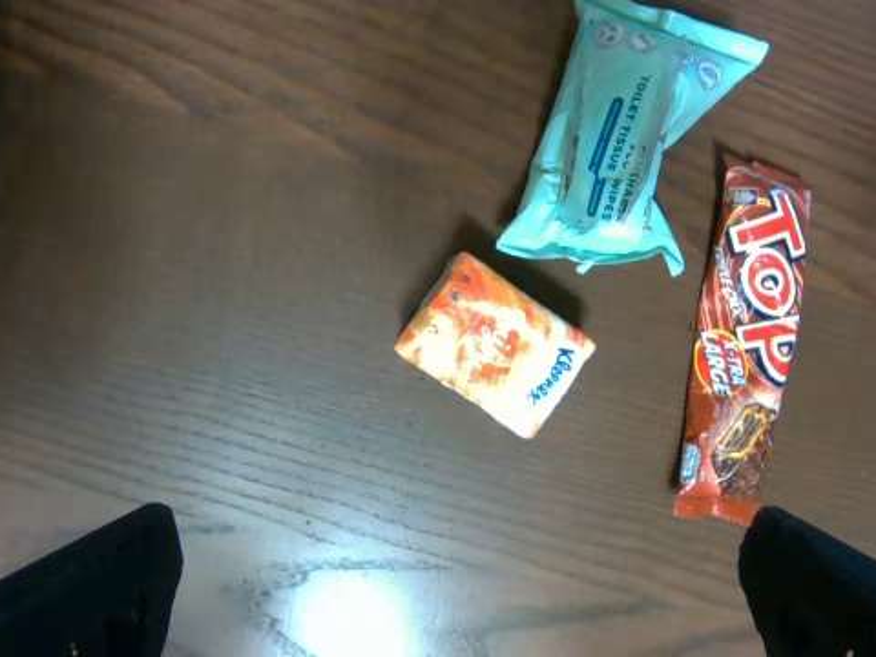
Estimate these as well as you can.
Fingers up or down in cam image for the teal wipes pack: up
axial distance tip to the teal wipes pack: 19.5 centimeters
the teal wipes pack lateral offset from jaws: right: 8.2 centimeters
